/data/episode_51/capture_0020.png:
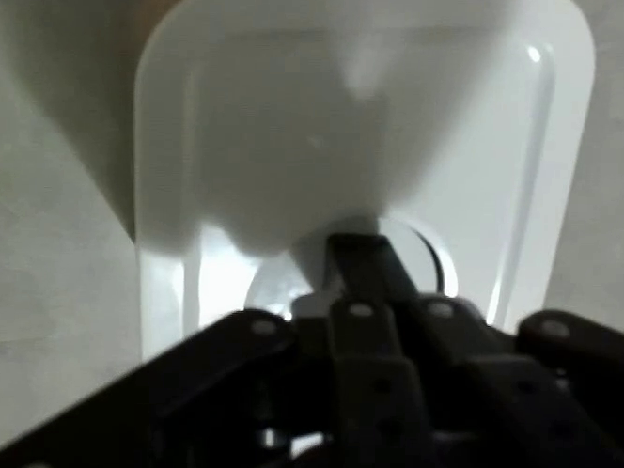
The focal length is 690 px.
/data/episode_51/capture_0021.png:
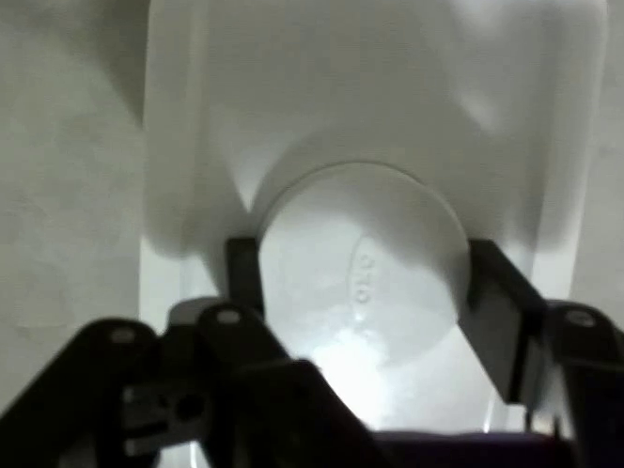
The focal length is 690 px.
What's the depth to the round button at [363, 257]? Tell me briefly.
16.5 centimetres from the camera.

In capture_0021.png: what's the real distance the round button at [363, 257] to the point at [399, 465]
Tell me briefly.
Estimated: 7.7 centimetres.

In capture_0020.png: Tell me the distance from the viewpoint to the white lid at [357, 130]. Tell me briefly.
16.0 centimetres, roughly.

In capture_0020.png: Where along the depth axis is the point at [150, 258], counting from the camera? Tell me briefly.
Depth: 15.9 centimetres.

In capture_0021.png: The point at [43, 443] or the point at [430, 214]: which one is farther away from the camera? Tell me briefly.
That's the point at [430, 214].

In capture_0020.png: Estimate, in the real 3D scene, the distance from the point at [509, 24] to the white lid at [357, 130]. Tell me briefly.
Approximately 4.0 centimetres.

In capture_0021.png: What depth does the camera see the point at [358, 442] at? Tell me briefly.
Roughly 8.9 centimetres from the viewpoint.

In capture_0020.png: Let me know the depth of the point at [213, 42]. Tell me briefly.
Estimated at 14.2 centimetres.

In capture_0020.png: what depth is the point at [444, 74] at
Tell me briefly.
Around 15.8 centimetres.

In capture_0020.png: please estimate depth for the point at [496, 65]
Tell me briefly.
Somewhere near 16.0 centimetres.

